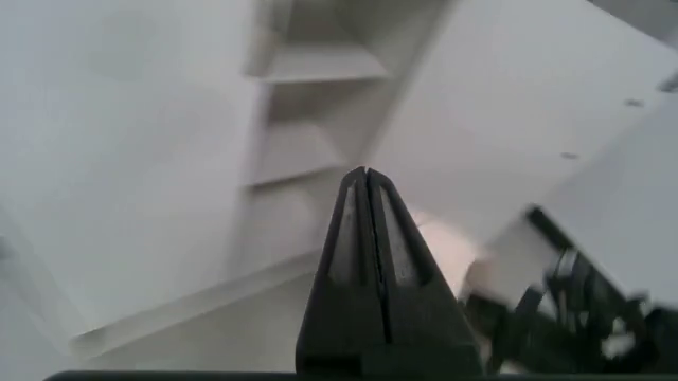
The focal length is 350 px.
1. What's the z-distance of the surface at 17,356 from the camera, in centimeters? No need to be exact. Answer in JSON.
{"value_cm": 33}
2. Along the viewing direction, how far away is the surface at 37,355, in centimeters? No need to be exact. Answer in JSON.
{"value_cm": 35}
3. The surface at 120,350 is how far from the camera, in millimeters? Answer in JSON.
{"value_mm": 436}
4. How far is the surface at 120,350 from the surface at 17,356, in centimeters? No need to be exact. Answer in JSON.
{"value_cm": 11}
